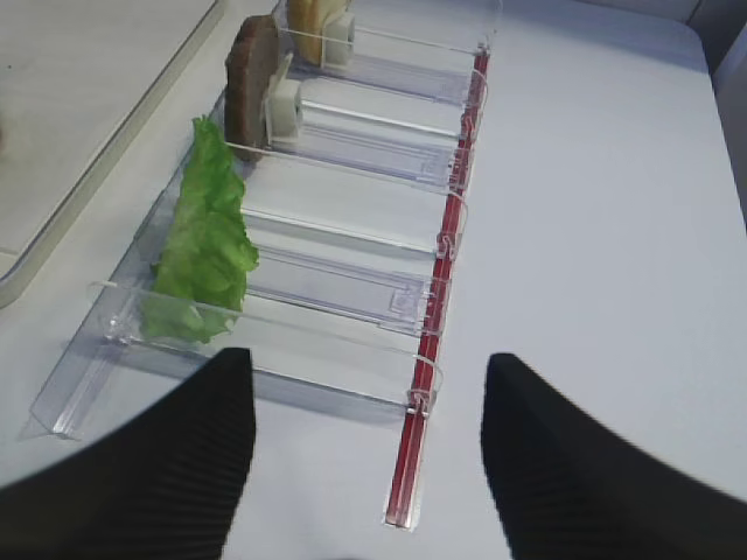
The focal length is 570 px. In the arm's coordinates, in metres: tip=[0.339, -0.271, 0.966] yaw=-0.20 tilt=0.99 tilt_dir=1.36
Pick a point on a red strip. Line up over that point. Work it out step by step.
Red strip: at (400, 504)
Going straight down, the gripper lands at: (366, 533)
Error right in the image ≈ 0.017 m
Error up in the image ≈ 0.013 m
Image right, in the arm's axes = (cos(yaw), sin(yaw)) = (cos(-0.20), sin(-0.20)) = (0.980, -0.199)
Image up, in the arm's axes = (-sin(yaw), cos(yaw)) = (0.199, 0.980)
Move = error right × image right + error up × image up = 0.017 × (0.980, -0.199) + 0.013 × (0.199, 0.980) = (0.019, 0.009) m
Target = tip + move = (0.339, -0.271) + (0.019, 0.009) = (0.358, -0.262) m
Distance to move = √(0.019² + 0.009²) = 0.021 m
Lined up before the move (within 0.02 m)? 0.021 ≥ 0.02, so no
